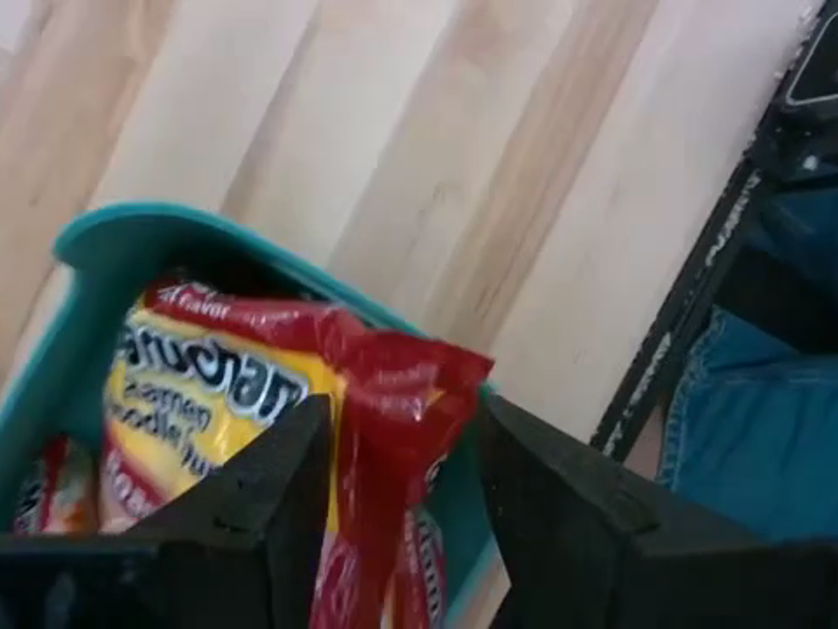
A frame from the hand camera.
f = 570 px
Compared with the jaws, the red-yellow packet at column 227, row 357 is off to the left.
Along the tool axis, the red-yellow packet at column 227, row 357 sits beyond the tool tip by 40 mm.
